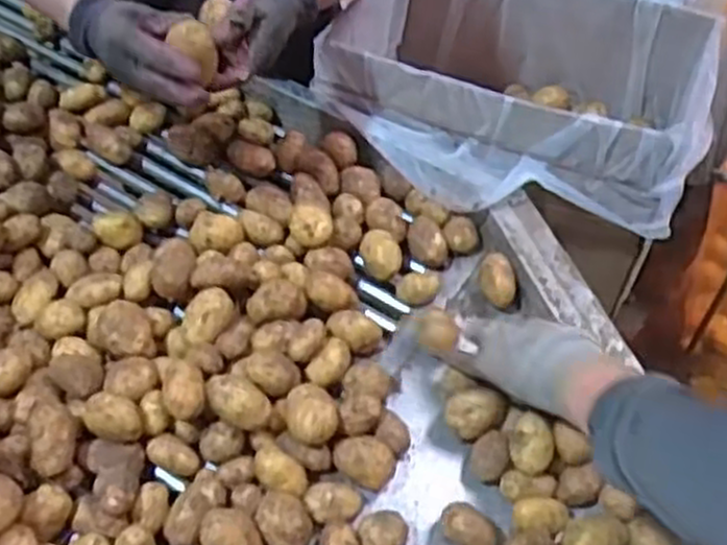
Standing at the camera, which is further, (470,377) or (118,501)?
(470,377)

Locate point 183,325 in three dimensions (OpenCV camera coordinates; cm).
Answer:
(-16.5, 4.8, 76.5)

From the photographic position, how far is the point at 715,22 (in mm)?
1008

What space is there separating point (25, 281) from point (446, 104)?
0.483 m

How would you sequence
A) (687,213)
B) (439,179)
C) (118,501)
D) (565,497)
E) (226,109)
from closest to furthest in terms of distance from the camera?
(118,501), (565,497), (439,179), (226,109), (687,213)

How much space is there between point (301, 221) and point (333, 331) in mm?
124

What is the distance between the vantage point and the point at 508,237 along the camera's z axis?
86.6 centimetres

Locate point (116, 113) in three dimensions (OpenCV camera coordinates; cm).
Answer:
(-29.9, -19.2, 100.1)

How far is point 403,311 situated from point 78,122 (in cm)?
44.6

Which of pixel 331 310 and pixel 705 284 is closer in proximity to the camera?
pixel 331 310

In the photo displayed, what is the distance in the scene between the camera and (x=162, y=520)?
67.5cm

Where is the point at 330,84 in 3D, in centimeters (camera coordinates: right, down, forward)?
(-4.0, -22.3, 97.8)

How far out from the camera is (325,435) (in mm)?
702

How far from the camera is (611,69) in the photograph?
111.9 cm

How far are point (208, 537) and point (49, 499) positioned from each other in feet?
0.437

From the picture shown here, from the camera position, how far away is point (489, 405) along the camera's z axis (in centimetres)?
74.9

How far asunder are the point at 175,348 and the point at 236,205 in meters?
0.223

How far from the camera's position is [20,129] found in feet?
3.050

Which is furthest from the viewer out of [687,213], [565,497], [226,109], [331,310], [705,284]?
[687,213]

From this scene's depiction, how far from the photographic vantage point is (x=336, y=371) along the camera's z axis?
773mm

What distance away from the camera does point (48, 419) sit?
0.687m

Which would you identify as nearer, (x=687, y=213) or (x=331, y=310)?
(x=331, y=310)

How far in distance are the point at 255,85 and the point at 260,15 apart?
0.266 metres
